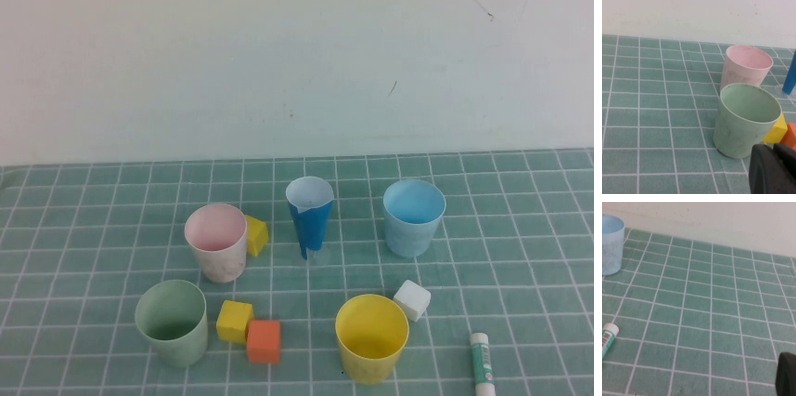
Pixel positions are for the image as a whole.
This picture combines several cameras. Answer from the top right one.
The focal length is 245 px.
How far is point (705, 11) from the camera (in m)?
0.604
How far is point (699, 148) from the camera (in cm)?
36.4
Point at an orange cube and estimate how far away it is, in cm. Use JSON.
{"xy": [795, 136], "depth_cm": 35.8}
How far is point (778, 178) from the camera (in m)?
0.083
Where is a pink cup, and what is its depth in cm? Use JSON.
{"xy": [745, 68], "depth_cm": 40.1}
